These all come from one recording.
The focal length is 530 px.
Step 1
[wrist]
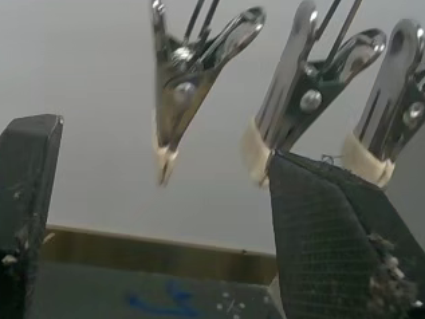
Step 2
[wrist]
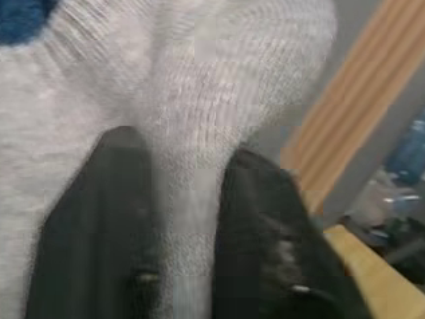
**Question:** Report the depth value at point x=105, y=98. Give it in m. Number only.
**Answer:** 0.101

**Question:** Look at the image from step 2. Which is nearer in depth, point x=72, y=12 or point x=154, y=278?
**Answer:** point x=154, y=278

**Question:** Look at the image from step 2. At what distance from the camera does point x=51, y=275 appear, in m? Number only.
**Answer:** 0.064

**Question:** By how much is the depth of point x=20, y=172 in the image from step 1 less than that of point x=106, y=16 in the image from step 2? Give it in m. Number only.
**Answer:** 0.033

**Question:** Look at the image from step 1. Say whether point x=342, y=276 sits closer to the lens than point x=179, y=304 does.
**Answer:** yes

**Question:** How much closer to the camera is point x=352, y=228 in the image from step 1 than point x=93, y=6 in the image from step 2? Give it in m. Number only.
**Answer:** 0.028

